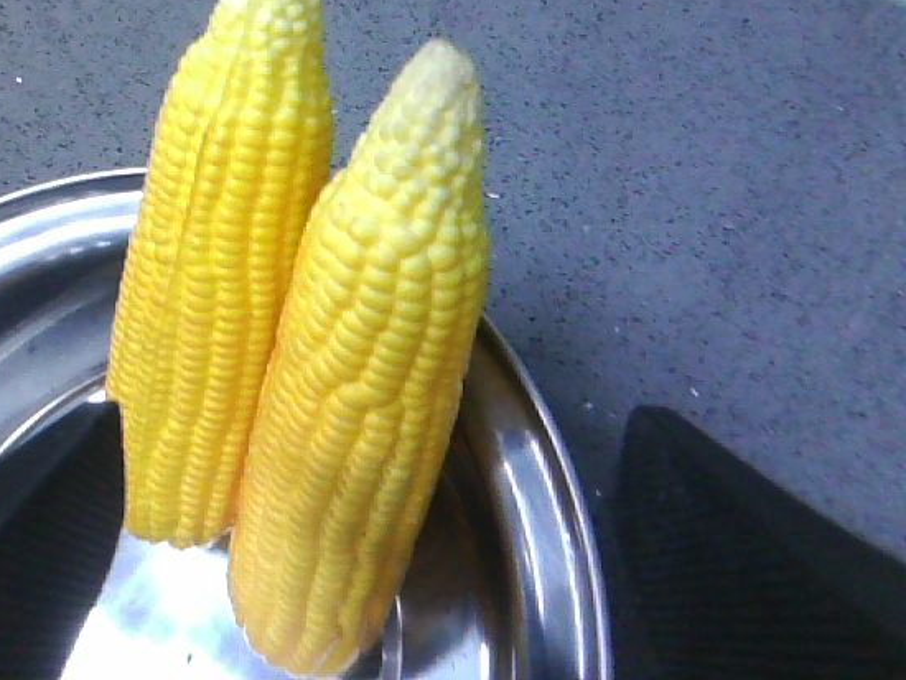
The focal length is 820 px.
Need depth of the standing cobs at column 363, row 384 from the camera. The depth of the standing cobs at column 363, row 384 is 0.17 metres.
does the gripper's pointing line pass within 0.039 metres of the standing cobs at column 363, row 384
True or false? true
